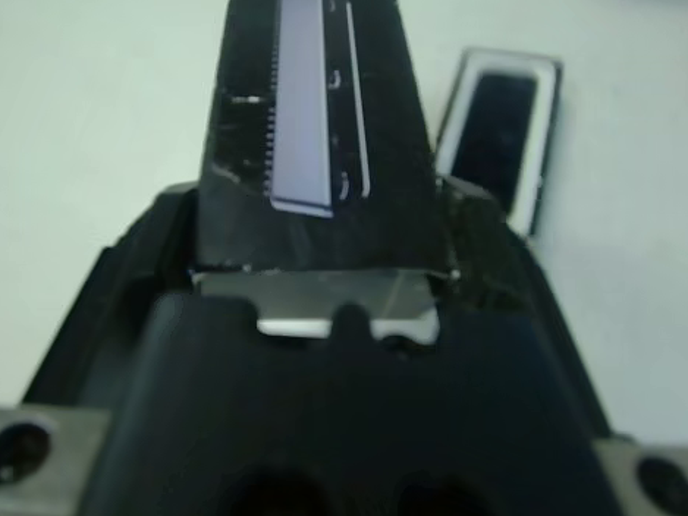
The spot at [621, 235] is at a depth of 8 inches.
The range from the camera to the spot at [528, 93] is 9 inches.
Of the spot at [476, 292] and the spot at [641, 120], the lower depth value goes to the spot at [476, 292].
